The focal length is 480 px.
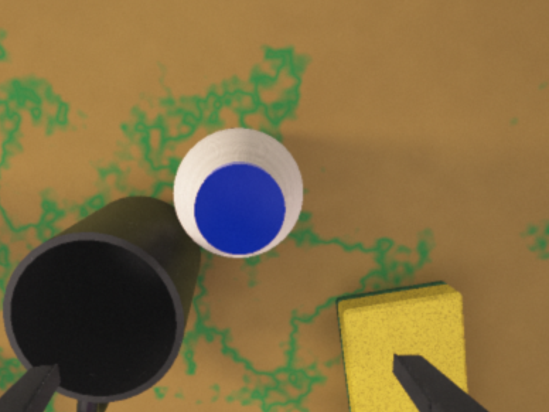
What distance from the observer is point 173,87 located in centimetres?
27.1

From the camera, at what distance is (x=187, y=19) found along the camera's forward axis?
266mm

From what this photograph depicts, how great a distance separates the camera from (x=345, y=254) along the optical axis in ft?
0.964

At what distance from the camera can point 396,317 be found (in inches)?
10.90

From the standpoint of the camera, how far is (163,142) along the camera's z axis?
27.5 cm

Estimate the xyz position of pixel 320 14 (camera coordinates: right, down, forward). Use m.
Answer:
(0.023, -0.100, 0.272)

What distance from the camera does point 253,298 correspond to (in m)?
0.293

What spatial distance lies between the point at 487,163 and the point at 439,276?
0.228ft

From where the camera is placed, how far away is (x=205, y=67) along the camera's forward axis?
0.271 m

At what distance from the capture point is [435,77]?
0.283m

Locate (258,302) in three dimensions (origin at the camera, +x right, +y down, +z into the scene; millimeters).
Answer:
(-11, 60, 294)
